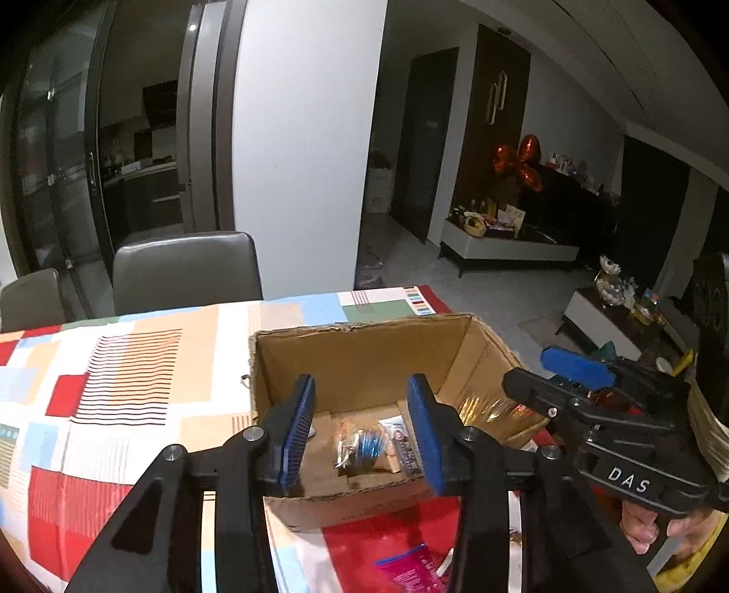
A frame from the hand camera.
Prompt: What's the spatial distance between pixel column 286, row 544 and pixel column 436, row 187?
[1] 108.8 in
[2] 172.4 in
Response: 1

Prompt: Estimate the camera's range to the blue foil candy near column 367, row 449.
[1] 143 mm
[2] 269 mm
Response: 2

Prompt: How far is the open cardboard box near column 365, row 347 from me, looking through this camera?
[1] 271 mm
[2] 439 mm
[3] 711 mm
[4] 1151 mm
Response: 1

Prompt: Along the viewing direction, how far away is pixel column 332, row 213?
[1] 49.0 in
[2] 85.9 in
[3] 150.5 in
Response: 1

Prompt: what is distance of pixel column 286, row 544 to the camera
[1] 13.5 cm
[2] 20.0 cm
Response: 2

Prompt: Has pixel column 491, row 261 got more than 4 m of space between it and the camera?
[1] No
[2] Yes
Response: 1

